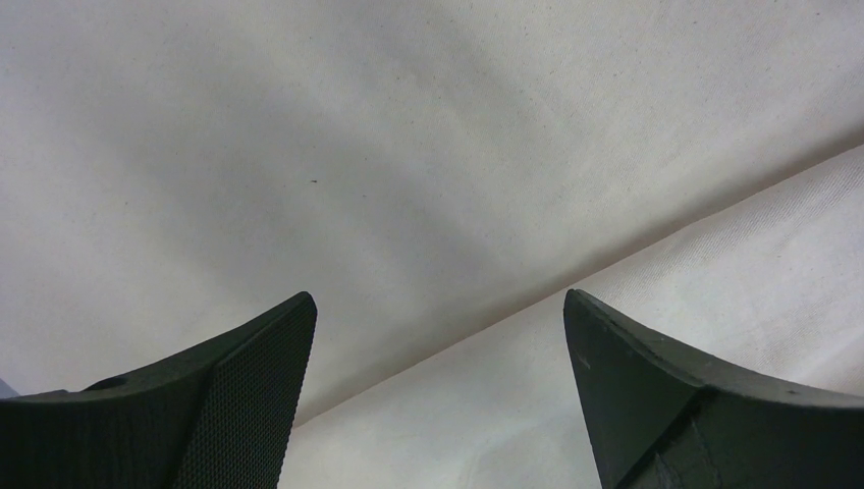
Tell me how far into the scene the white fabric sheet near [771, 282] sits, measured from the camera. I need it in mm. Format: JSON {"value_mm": 185}
